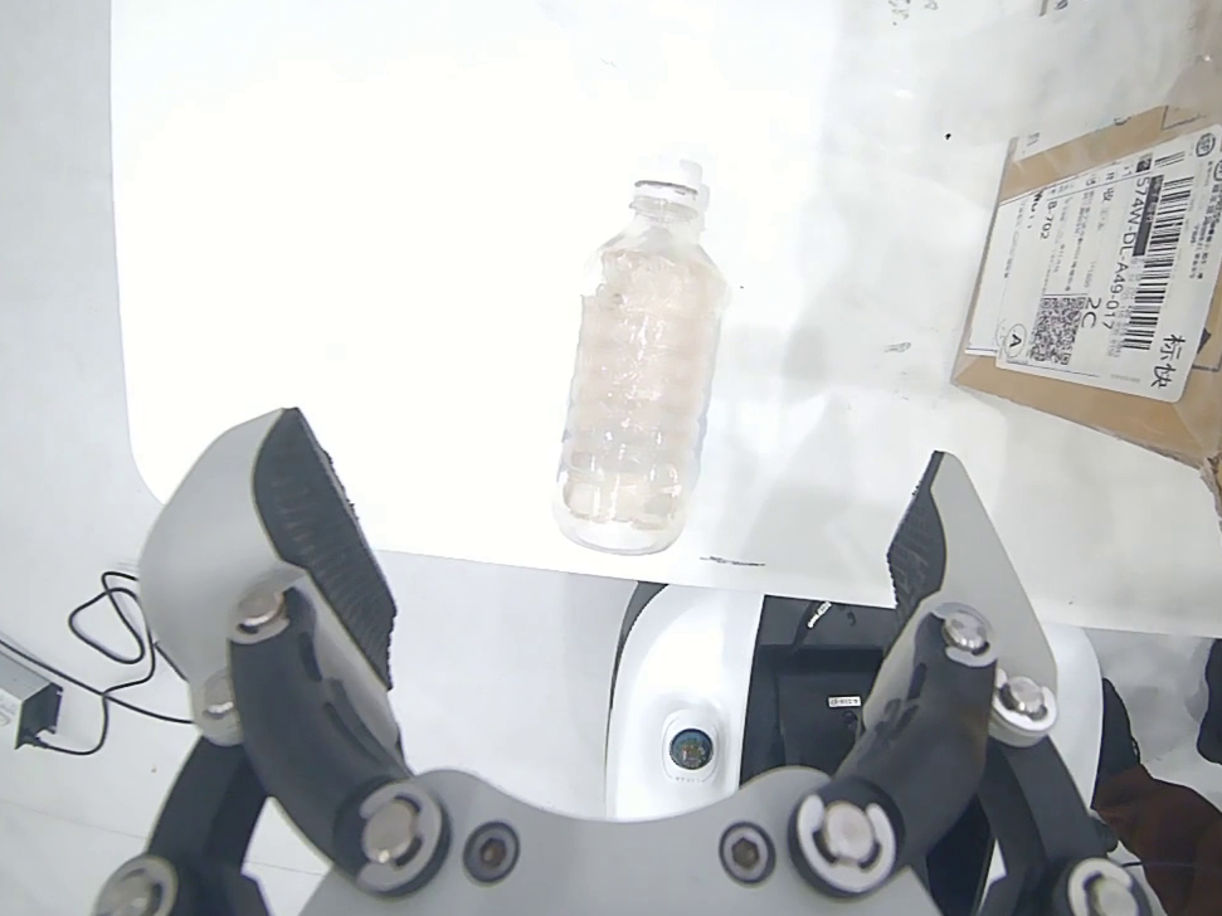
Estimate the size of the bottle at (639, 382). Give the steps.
Actual size ≈ 20.0 cm
Endpoints: (611, 551), (677, 162)
Size in the image = √((677 − 611)² + (551 − 162)²) = 395 px
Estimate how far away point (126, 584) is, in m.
1.061
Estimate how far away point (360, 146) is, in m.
0.305
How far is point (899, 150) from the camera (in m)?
0.293
